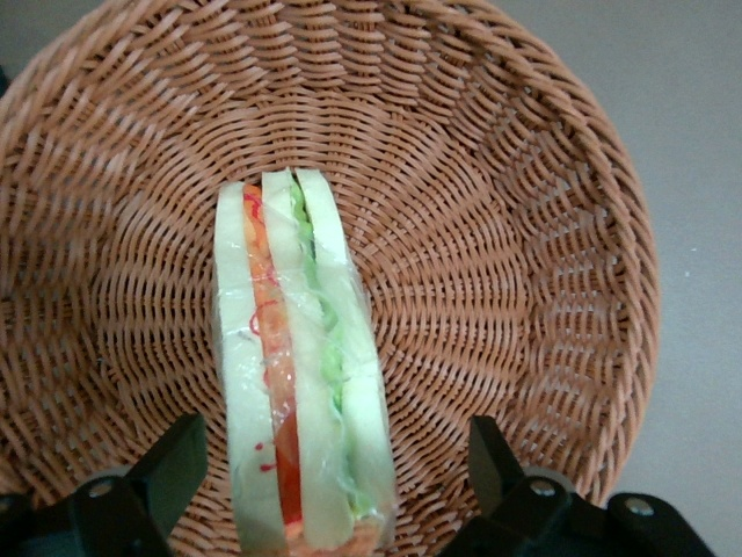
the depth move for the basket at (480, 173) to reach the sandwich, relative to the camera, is closer
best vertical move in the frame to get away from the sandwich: down
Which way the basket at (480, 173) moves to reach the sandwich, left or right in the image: left.
